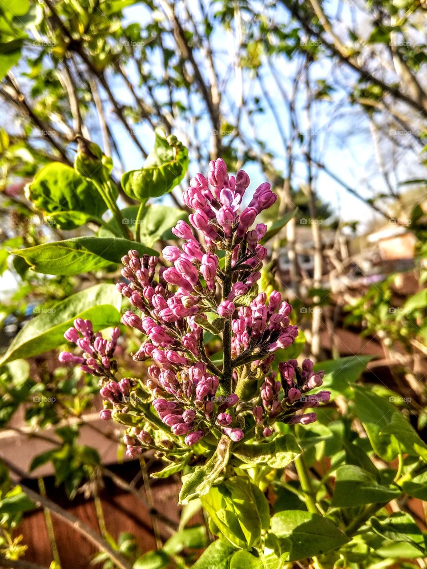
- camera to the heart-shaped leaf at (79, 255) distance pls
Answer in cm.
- About 22.7 centimetres
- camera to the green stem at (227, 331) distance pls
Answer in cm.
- About 18.7 centimetres
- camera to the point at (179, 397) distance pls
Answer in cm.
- About 19.4 centimetres
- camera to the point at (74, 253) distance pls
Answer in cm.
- About 22.5 centimetres
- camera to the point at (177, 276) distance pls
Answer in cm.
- About 18.9 centimetres
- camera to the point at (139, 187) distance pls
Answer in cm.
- About 24.5 centimetres
